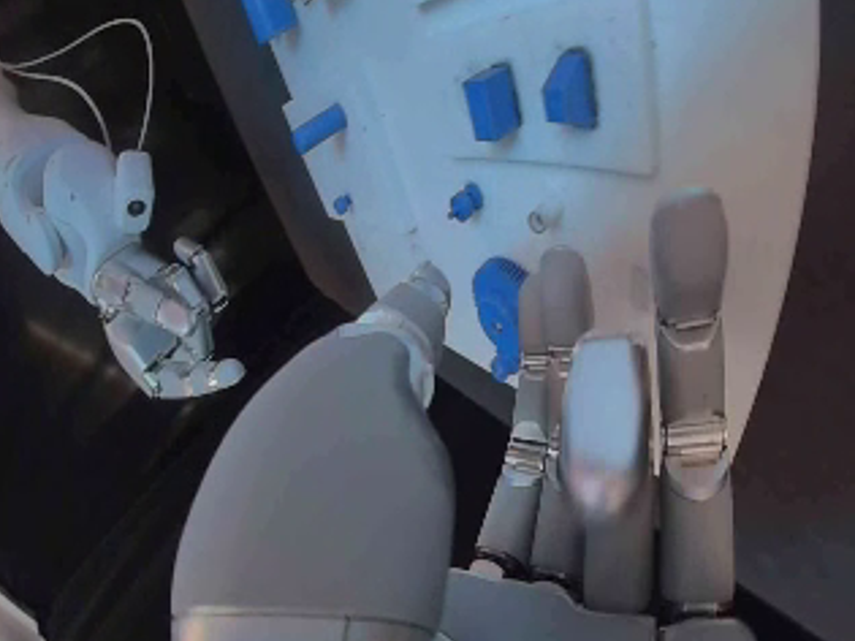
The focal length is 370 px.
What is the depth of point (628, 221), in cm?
14.5
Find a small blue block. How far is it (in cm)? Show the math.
Pixel: (568, 90)
Edge pixels: (570, 50), (570, 123)
Size in pixels = 123 - 50 = 73 px
Real size: about 2.3 cm
Depth = focal length * real size / size in pixels = 370 * 2.3 / 73 = 11.7 cm
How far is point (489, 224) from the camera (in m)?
0.217
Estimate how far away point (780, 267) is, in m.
0.102
